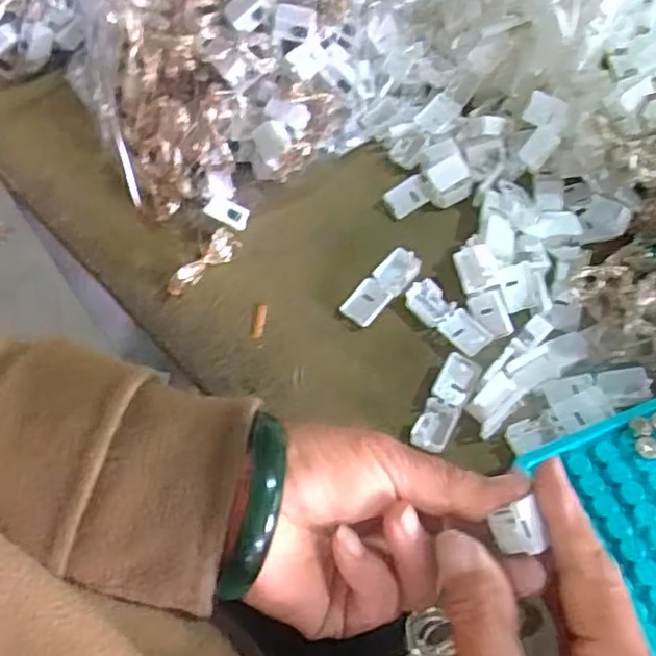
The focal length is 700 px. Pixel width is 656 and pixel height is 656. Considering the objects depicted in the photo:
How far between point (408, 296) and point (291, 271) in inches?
2.96

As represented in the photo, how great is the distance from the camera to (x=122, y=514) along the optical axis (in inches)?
9.82

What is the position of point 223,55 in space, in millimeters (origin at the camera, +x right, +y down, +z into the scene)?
(-63, -164, 420)

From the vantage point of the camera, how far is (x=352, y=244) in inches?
17.44

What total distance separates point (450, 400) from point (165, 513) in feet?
0.599

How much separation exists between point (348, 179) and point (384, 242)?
56 millimetres

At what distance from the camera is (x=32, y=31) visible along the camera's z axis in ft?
1.618

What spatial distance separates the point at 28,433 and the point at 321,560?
11.9 cm

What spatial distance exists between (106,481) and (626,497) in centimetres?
24.5

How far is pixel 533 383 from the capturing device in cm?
37.5

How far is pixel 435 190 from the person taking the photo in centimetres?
44.3

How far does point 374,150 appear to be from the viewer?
1.572ft

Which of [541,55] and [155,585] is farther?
[541,55]

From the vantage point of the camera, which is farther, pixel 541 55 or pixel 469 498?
pixel 541 55

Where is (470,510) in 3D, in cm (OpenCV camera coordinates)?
(5.3, 6.8, 26.2)

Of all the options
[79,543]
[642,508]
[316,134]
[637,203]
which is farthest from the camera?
[316,134]

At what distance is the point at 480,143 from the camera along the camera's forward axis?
454 millimetres

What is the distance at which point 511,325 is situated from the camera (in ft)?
1.299

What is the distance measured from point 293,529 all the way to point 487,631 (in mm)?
76

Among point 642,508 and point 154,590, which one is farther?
point 642,508

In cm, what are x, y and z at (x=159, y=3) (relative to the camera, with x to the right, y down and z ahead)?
(-10.6, -20.4, 43.9)

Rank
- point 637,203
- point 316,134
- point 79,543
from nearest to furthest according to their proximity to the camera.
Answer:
1. point 79,543
2. point 637,203
3. point 316,134

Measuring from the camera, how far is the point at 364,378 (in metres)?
0.403
